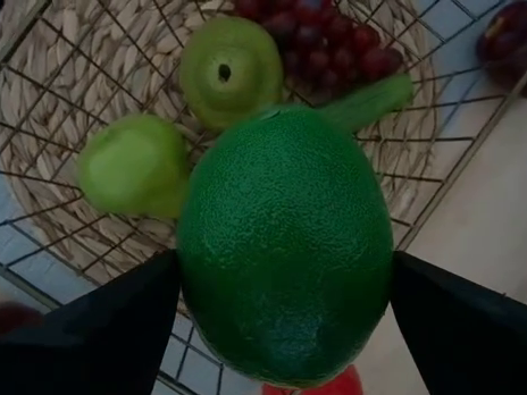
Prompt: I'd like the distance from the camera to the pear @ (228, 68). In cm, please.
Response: I'd estimate 21.2 cm.

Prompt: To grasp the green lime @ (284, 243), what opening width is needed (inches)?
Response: Best guess: 2.3 in.

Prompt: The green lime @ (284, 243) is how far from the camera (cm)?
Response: The green lime @ (284, 243) sits about 8.7 cm away.

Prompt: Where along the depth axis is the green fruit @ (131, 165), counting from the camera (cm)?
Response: About 23.6 cm from the camera.

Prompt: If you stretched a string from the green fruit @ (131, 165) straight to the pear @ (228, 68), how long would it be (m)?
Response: Best guess: 0.087 m.

